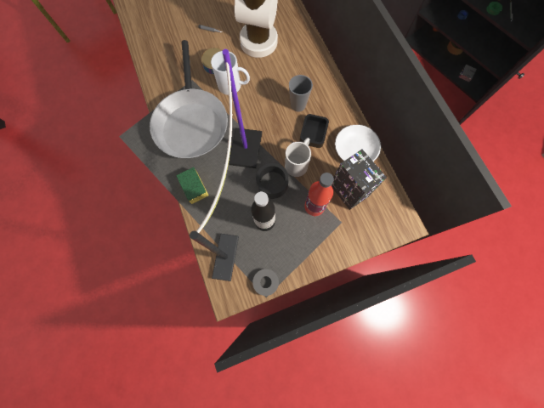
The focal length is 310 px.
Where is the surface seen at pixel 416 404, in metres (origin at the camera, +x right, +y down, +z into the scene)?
(0.698, 0.970, 1.499)

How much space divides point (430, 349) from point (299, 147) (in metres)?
1.331

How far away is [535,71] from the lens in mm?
2008

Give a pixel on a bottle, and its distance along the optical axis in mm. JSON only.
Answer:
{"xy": [320, 195], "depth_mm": 753}

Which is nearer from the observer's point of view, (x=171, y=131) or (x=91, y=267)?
(x=171, y=131)

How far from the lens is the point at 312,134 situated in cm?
98.1

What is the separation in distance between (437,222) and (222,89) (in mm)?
802

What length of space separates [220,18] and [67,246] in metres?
1.461

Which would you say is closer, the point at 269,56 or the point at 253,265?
the point at 253,265

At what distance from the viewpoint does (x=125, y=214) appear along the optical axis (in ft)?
5.845

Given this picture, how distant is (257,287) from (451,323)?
4.234ft

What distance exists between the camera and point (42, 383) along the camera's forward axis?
1546 millimetres

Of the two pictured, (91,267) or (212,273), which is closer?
(212,273)

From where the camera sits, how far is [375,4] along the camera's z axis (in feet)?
2.823

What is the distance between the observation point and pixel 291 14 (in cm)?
111.8

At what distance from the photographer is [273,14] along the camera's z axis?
956 mm

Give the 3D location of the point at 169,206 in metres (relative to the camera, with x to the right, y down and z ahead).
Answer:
(-0.593, 0.017, 1.791)

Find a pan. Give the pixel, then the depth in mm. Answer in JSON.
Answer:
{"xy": [188, 119], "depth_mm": 1001}

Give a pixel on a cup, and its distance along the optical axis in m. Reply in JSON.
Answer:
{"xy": [299, 87], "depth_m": 0.971}

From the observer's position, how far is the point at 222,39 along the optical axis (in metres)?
1.092
